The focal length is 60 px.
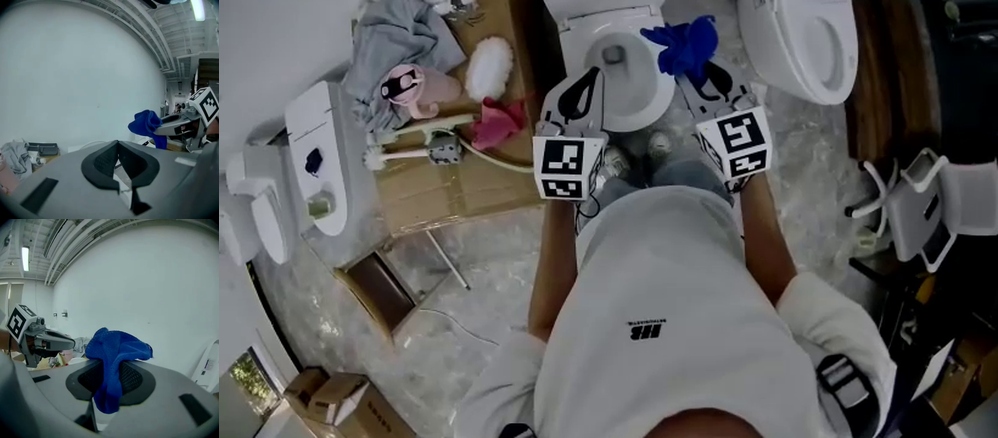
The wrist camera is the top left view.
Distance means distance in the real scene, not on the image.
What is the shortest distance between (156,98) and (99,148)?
1958mm

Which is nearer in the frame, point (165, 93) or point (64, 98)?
point (64, 98)

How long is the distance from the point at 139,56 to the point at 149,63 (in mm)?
468

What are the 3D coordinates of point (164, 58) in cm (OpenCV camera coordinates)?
(153.8, -147.7, 117.7)

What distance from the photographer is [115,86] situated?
2.511 ft

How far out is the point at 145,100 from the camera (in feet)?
3.789

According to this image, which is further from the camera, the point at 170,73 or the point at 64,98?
the point at 170,73

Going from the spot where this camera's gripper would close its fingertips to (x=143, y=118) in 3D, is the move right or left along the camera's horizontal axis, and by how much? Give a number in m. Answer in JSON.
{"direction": "right", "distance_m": 0.073}

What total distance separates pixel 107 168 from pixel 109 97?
0.695m

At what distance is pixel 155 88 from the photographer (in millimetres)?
1420

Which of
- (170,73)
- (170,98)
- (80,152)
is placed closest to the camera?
(80,152)

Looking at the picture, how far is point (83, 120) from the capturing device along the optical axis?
60.5 centimetres

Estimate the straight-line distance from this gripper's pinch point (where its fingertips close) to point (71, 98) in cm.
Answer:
57.7

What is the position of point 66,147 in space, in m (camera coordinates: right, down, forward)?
(-0.419, 0.360, 0.525)

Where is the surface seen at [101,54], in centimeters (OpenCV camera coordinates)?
(-11.0, -64.5, 61.9)

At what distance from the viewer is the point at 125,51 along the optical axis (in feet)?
2.606

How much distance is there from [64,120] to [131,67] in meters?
1.140

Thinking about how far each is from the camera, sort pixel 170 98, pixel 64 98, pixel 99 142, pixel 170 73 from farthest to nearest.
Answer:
pixel 170 98 → pixel 170 73 → pixel 64 98 → pixel 99 142

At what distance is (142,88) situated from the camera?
3.527 ft

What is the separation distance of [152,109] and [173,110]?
4.710 meters

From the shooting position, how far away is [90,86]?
61.5 centimetres

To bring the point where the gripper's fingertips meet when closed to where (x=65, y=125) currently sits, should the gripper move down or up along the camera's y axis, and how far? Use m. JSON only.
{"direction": "down", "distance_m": 0.094}

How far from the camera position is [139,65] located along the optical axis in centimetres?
100.3

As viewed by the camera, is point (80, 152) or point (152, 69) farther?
point (152, 69)

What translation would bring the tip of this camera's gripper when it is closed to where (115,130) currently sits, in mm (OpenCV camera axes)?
(54, 229, 705)

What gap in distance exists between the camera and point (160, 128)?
0.433 ft

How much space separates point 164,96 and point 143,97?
1.877m
